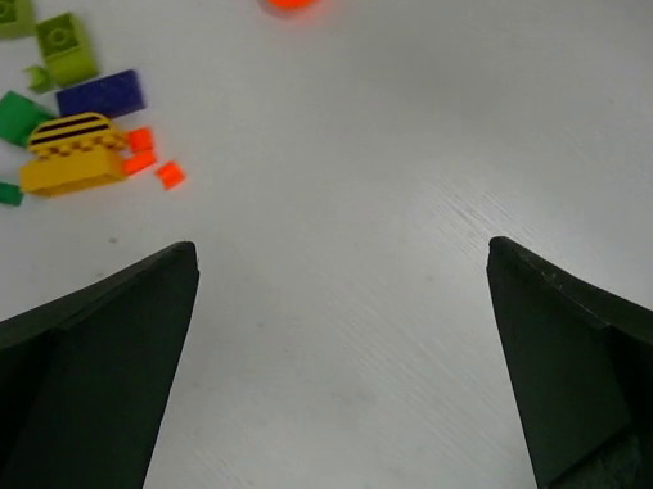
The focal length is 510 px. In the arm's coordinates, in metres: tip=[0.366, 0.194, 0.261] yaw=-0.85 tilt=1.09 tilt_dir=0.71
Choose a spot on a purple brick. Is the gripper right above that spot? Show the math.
Purple brick: at (113, 96)
Going straight down, the gripper lands at: (349, 277)
Error right in the image ≈ -0.182 m
Error up in the image ≈ 0.138 m
Image right, in the arm's axes = (cos(yaw), sin(yaw)) = (cos(-0.85), sin(-0.85)) = (0.660, -0.751)
Image up, in the arm's axes = (-sin(yaw), cos(yaw)) = (0.751, 0.660)
Move = error right * image right + error up * image up = -0.182 * (0.660, -0.751) + 0.138 * (0.751, 0.660) = (-0.016, 0.228) m
New position = tip + move = (0.366, 0.194) + (-0.016, 0.228) = (0.350, 0.422) m
Distance to move = sqrt((-0.016)^2 + 0.228^2) = 0.229 m
Lined up (within 0.02 m)? 0.229 >= 0.02, so no
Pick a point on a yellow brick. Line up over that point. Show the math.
Yellow brick: at (50, 177)
Going straight down, the gripper lands at: (349, 277)
Error right in the image ≈ -0.212 m
Error up in the image ≈ 0.069 m
Image right, in the arm's axes = (cos(yaw), sin(yaw)) = (cos(-0.85), sin(-0.85)) = (0.660, -0.751)
Image up, in the arm's axes = (-sin(yaw), cos(yaw)) = (0.751, 0.660)
Move = error right * image right + error up * image up = -0.212 * (0.660, -0.751) + 0.069 * (0.751, 0.660) = (-0.088, 0.205) m
New position = tip + move = (0.366, 0.194) + (-0.088, 0.205) = (0.278, 0.399) m
Distance to move = sqrt((-0.088)^2 + 0.205^2) = 0.223 m
Lined up to begin with (within 0.02 m)? 0.223 >= 0.02, so no
